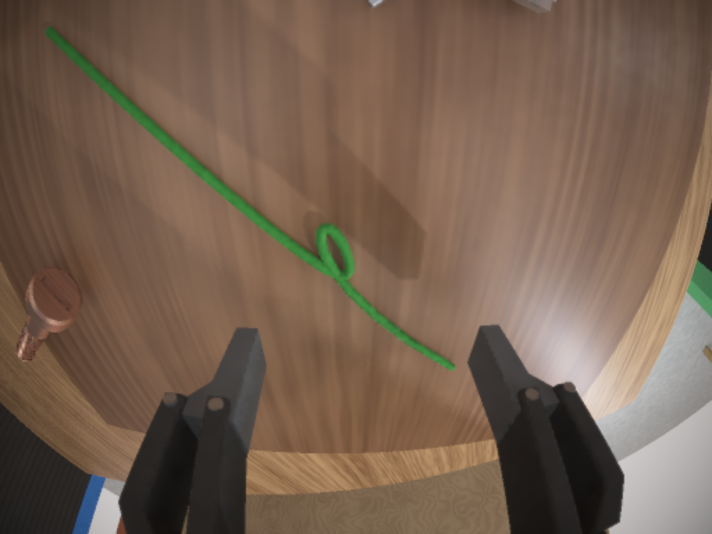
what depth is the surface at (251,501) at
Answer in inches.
18.8

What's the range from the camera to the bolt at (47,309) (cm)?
10.0

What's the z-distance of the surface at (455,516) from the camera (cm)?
37.4

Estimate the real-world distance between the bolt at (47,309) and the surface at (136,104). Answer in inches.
3.9

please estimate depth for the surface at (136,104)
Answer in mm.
84

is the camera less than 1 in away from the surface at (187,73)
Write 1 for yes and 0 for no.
0

